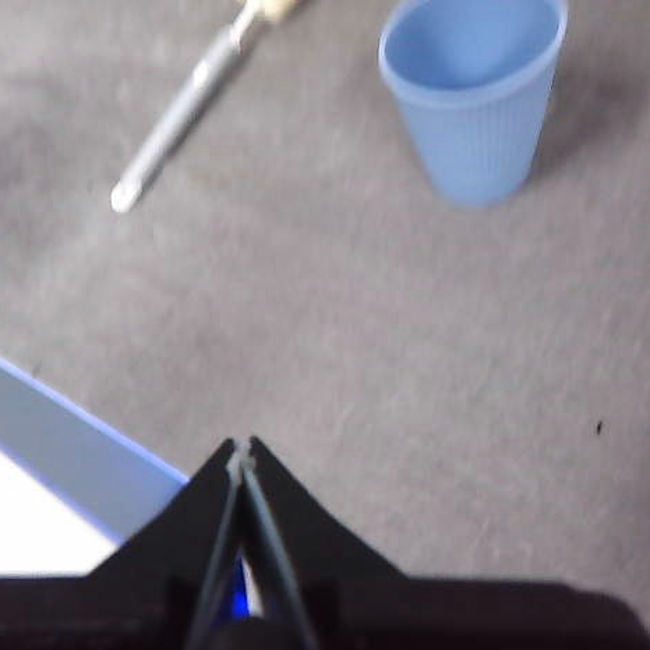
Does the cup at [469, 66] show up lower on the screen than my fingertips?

no

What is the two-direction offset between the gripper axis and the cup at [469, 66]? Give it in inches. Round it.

5 to the right; 3 up

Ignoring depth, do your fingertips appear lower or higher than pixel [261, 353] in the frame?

lower

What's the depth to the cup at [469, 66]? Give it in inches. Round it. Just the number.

14

